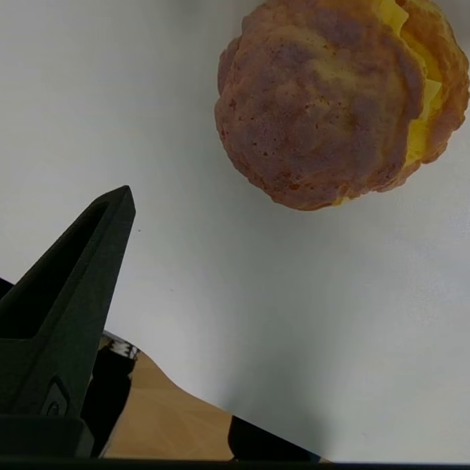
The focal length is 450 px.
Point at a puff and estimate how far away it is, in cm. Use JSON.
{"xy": [341, 86], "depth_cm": 11.1}
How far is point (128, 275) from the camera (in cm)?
25.1
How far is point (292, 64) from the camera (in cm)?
11.1
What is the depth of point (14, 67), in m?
0.186
